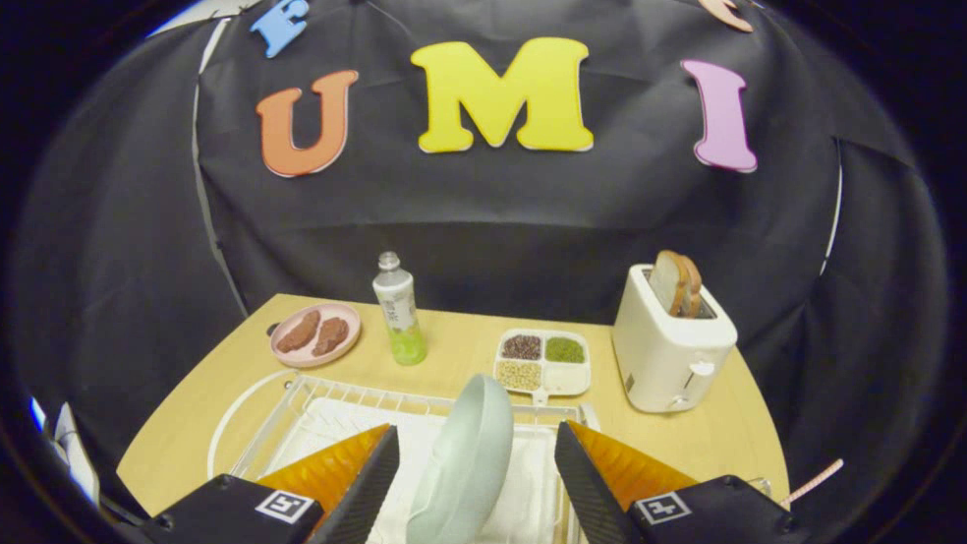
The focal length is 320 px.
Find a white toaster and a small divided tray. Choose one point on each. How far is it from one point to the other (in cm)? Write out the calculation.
White toaster: at (669, 353), depth ≈ 34.8 cm
Small divided tray: at (543, 361), depth ≈ 52.1 cm
Offset in the image plane ≈ 14.0 cm
Depth offset = 52.1 − 34.8 = 17.3 cm
Distance = √(offset in the image plane² + depth offset²) = √(14.0² + 17.3²) = 22.3 cm
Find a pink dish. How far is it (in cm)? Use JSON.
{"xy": [315, 334], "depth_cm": 58.5}
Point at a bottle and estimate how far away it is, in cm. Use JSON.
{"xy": [399, 309], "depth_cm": 46.7}
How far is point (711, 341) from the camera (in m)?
0.322
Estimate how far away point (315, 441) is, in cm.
36.7
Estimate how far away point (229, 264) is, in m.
0.764
